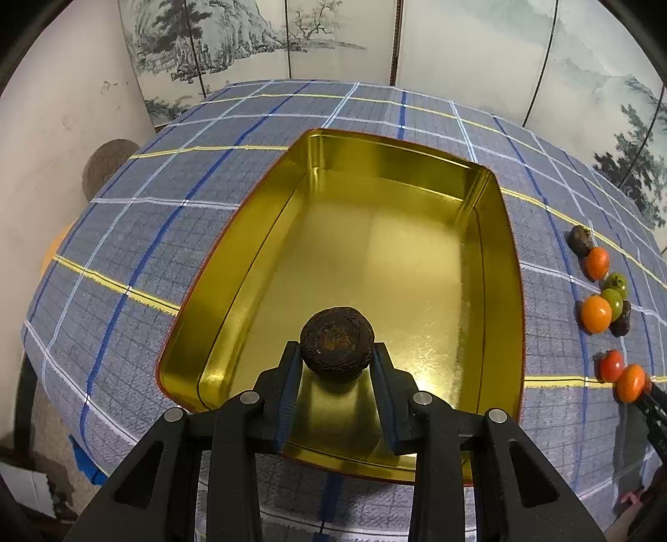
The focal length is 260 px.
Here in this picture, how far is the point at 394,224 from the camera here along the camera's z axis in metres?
0.205

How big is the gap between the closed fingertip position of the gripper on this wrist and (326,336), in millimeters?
23

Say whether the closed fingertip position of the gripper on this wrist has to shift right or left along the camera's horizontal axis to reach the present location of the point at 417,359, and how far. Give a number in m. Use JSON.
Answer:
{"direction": "right", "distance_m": 0.052}

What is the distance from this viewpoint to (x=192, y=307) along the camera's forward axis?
121 millimetres

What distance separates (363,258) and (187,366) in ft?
0.456

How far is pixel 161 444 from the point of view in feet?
0.165

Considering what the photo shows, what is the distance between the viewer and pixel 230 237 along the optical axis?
0.141 m

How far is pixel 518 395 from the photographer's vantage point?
9.0cm

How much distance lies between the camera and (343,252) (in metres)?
0.189

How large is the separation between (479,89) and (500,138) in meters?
0.487

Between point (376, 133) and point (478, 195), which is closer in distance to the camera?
point (478, 195)

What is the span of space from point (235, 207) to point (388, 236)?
0.140 m

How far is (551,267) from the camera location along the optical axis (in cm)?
18.7

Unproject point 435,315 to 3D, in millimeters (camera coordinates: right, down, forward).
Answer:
(69, 23, 164)

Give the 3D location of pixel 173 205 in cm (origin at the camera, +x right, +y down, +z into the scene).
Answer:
(-17.2, -8.1, 22.6)

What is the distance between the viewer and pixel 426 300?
0.170 m

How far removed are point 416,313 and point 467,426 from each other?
0.340 feet

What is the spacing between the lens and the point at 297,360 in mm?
106

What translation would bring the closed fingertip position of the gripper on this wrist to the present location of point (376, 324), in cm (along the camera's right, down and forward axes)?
(2.7, -0.8, 3.1)

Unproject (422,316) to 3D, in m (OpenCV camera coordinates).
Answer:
(0.060, 0.023, 0.164)

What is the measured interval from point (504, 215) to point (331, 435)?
7.50 inches

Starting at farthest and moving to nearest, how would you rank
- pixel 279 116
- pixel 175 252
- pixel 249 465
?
pixel 279 116 > pixel 175 252 > pixel 249 465

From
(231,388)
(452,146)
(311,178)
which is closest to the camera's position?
(231,388)

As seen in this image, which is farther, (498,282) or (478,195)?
(478,195)

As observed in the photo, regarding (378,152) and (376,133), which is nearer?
(378,152)

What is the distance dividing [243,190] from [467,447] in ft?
0.853

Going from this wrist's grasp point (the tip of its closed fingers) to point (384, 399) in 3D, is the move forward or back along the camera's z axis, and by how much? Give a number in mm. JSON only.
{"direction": "back", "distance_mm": 47}
